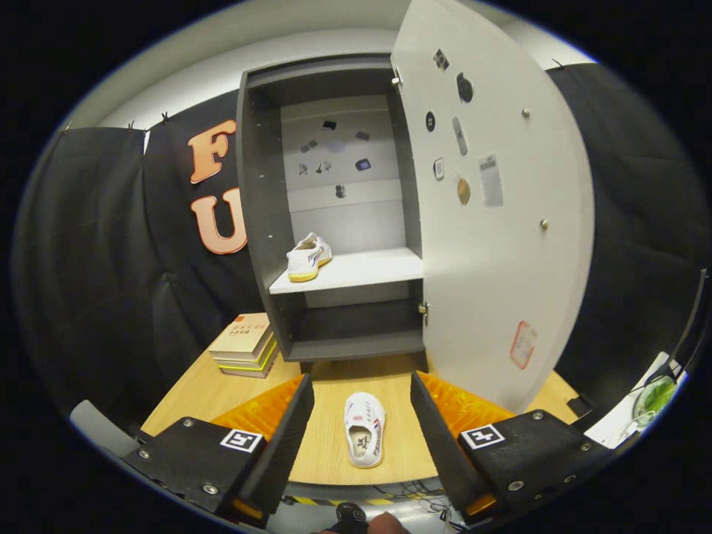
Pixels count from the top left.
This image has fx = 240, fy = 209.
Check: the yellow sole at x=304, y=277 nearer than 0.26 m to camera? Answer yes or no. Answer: No
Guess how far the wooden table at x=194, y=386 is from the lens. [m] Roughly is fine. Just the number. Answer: 0.51
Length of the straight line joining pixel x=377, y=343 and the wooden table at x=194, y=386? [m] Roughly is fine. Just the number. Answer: 0.57
